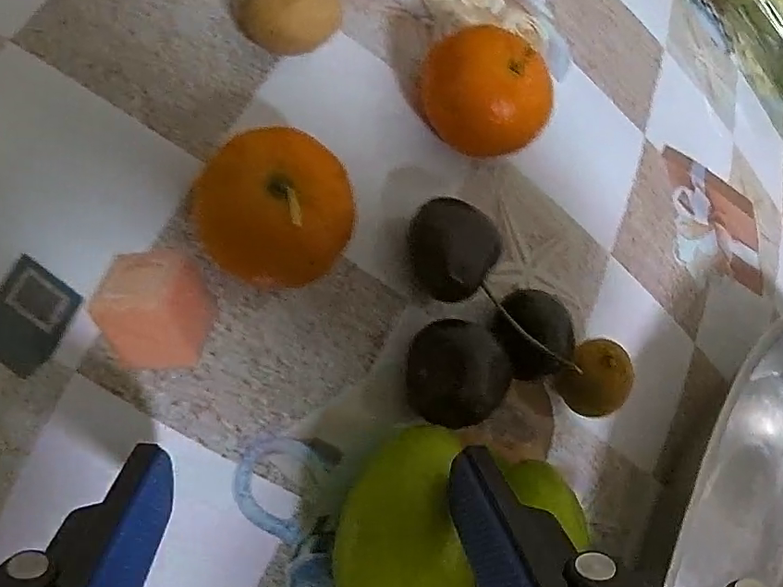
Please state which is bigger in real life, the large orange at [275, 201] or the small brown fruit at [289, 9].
large orange
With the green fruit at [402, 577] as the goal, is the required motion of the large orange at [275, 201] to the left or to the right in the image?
right
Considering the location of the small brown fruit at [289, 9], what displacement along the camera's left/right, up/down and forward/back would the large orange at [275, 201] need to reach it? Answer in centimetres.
right 0.2, up 5.5, forward 1.6
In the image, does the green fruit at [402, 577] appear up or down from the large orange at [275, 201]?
down
